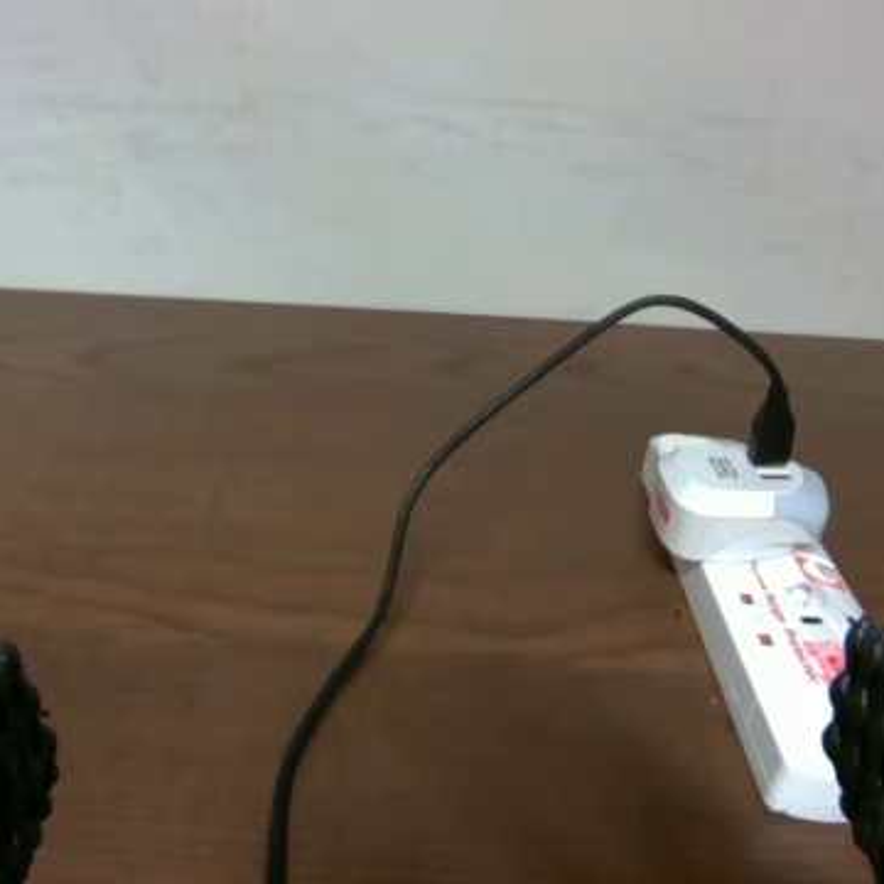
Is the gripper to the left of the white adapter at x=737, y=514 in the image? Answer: yes
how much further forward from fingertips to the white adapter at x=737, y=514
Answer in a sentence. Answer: The approach-axis offset between the TCP and the white adapter at x=737, y=514 is 0.218 m.
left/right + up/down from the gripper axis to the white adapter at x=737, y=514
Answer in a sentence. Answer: To line the gripper up with the white adapter at x=737, y=514 in its own frame, it should move 0.130 m right and 0.095 m down.
